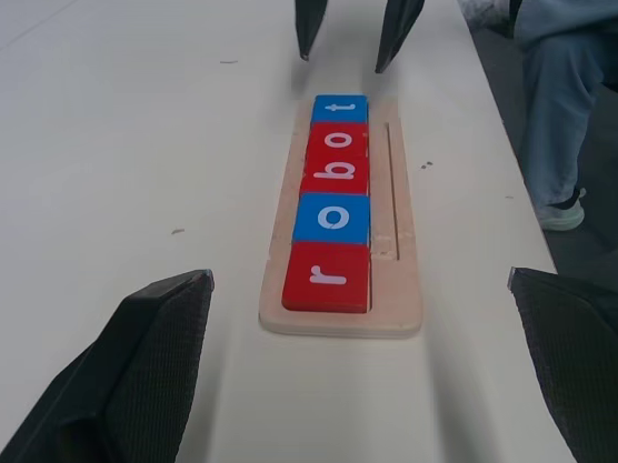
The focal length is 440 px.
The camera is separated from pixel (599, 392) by 0.069 m.
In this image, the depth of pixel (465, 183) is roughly 0.219 m.
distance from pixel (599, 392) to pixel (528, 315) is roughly 0.026 m
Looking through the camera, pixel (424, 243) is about 0.191 m away.
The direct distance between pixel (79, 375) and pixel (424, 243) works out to 0.153 m.
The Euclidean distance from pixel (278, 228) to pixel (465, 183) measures 0.098 m.
